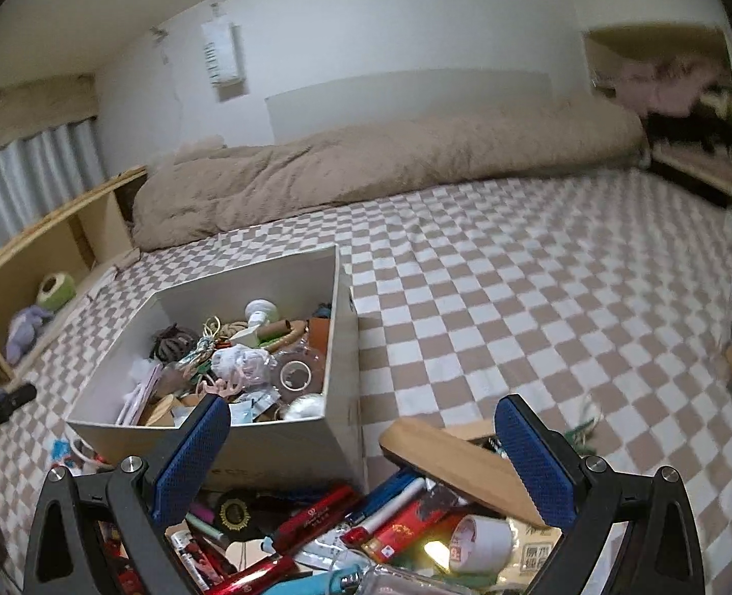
pixel (124, 391) depth value: 30.2 centimetres
camera depth of pixel (357, 108): 102.0 centimetres
more remote of pixel (488, 133) and pixel (426, 237): pixel (488, 133)
